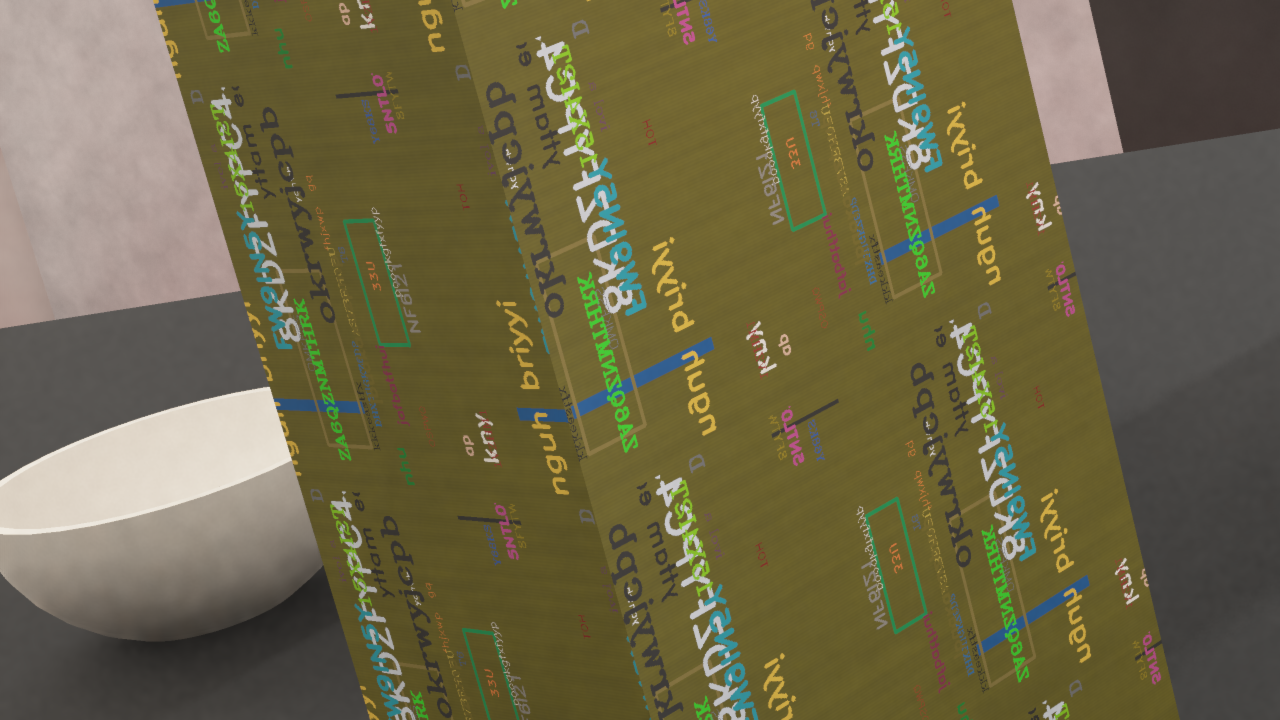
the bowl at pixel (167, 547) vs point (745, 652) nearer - point (745, 652)
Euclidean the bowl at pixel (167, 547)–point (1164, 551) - 209 mm
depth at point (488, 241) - 383 mm
